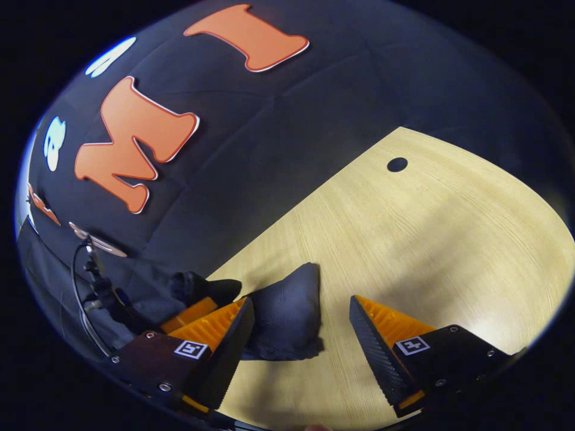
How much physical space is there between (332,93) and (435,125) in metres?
0.362

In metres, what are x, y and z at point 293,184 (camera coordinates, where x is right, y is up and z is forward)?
(0.019, 0.111, 0.591)

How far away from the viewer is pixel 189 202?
529 mm

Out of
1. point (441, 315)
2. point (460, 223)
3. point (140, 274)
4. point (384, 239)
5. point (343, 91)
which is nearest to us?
point (441, 315)

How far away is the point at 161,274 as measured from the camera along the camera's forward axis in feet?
2.311

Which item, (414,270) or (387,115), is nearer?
(414,270)

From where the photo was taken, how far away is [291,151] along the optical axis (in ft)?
1.698

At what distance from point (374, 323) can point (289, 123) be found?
51.2 cm

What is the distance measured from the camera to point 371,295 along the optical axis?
0.277 meters

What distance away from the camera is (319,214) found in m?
0.539

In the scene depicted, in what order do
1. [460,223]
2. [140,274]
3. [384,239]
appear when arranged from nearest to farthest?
[460,223] < [384,239] < [140,274]

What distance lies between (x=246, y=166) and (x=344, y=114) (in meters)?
0.334

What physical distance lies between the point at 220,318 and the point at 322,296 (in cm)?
28.5

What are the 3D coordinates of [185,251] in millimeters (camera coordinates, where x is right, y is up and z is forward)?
(-401, -157, 664)

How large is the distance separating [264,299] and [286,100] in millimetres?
558

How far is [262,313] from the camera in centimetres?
37.4

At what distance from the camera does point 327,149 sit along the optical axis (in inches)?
21.27

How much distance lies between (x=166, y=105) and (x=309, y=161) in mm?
450

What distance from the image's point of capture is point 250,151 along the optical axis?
483 mm

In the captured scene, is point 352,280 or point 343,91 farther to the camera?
point 343,91

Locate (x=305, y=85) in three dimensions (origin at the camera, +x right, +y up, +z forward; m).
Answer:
(0.041, 0.386, 0.393)

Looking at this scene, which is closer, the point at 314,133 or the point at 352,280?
the point at 352,280

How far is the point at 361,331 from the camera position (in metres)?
0.103
